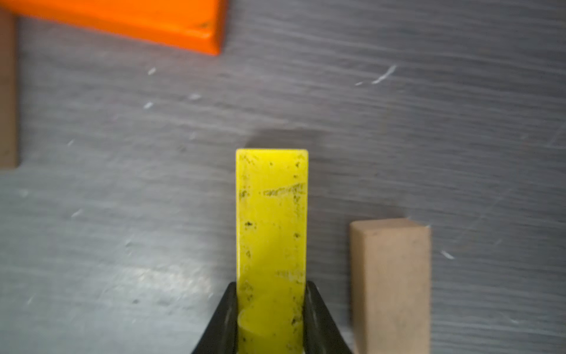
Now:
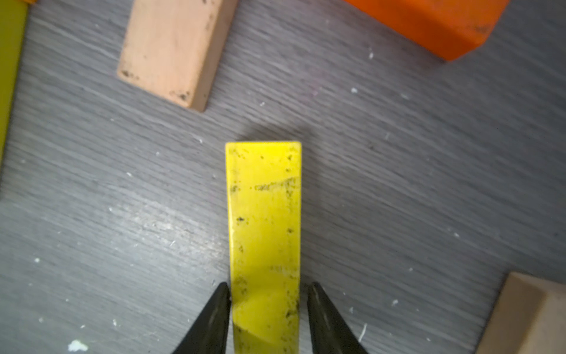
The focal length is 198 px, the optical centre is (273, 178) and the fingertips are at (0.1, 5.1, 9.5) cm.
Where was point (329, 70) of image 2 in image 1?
[120, 95]
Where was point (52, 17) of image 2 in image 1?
out of view
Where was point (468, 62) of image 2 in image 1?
[237, 51]
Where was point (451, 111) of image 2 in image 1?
[240, 96]
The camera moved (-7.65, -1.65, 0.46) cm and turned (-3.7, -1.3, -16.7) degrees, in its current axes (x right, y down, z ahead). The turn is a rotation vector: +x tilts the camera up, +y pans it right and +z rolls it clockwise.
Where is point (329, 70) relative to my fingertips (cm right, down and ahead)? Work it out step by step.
Same point in image 1: (120, 95)
Lens distortion: small
Corrected for the turn = (120, 95) rotated by (3.7, 1.3, 16.7) degrees = (154, 40)
Parallax in x = 154 - 329 = -175 px
Pixels from centre = 154 - 273 = -119 px
Depth = (focal length * move right - pixels from centre * move ahead) / parallax = (198 * (-7.65) - (-119) * 0.46) / (-175) = (-1514.7 - (-54.74)) / (-175) = -1459.96 / (-175) = 8.3 cm
Right of the camera ~ 2.4 cm
Down from the camera ~ -4.3 cm
Offset = (right, down, depth) - fingertips = (2.4, -4.3, 8.3) - (0.1, 5.1, 9.5) = (2.3, -9.4, -1.2) cm
Would closing now pinch that exact spot? no
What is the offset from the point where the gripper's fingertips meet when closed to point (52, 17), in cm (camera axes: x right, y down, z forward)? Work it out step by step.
Same point in image 1: out of view, so can't triangulate
Depth by eye ~ 8.4 cm
Right of the camera ~ -9.5 cm
Down from the camera ~ -6.5 cm
Offset = (right, down, depth) - fingertips = (-9.5, -6.5, 8.4) - (0.1, 5.1, 9.5) = (-9.6, -11.6, -1.1) cm
Would closing now pinch that exact spot? no
